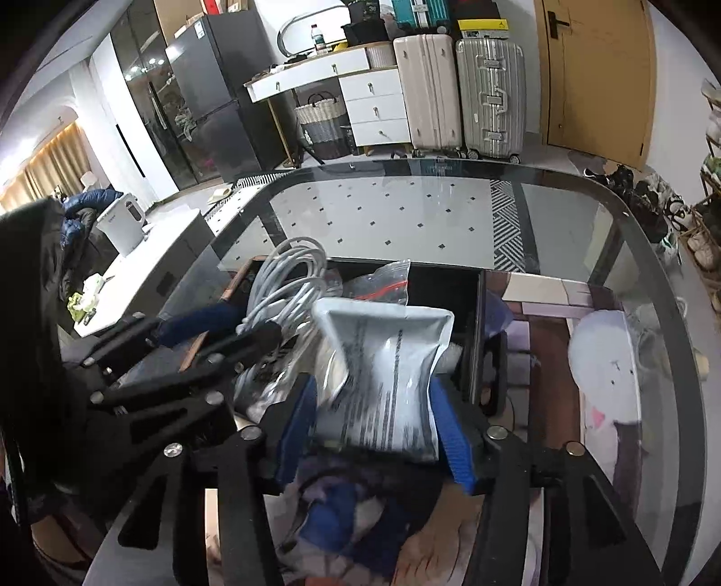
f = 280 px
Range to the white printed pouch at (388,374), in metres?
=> It's 0.122 m away.
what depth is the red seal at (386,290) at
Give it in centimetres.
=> 14.9 cm, roughly.
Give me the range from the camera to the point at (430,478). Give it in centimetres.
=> It's roughly 15.0 cm from the lens.
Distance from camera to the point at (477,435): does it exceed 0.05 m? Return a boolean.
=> True
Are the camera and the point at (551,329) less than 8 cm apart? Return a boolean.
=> False
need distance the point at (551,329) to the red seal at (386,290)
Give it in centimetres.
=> The distance is about 14.9 cm.
